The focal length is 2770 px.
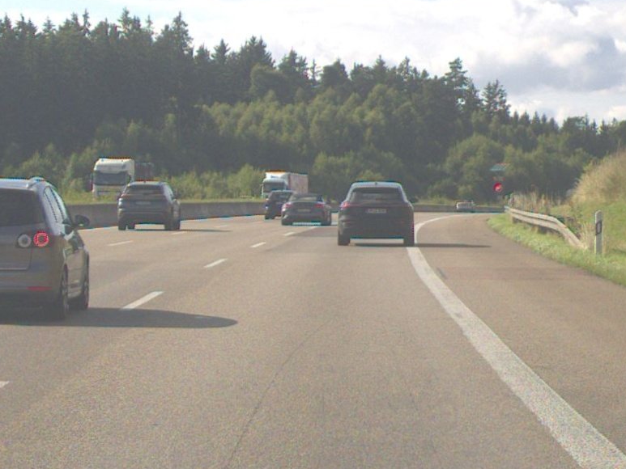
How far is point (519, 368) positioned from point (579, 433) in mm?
5816

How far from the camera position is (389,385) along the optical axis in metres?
20.5

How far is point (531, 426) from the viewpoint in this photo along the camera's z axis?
1738 centimetres

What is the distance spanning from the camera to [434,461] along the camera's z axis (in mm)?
15157

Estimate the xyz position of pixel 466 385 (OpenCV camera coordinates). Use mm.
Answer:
(1135, 1114, 20617)

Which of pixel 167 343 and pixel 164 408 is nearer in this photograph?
pixel 164 408

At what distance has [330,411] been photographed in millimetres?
18338

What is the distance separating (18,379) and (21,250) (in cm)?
721

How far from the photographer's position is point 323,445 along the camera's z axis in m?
16.0

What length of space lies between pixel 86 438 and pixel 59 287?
11950mm

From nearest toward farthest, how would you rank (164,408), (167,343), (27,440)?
(27,440), (164,408), (167,343)

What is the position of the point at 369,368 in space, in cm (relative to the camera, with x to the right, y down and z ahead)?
(46, 108, 2250)

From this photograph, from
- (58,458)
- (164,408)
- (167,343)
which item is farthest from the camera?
(167,343)

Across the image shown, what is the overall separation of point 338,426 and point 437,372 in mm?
4750

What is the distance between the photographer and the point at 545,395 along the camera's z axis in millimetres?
19725

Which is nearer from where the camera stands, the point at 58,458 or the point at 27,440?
the point at 58,458

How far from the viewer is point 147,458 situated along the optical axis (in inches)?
602

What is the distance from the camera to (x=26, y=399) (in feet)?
63.5

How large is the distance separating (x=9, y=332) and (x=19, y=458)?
12.2 m

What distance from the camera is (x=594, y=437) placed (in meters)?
16.7

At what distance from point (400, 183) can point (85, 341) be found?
4323 cm

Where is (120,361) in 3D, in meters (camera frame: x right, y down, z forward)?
(-1.62, 1.06, 23.29)
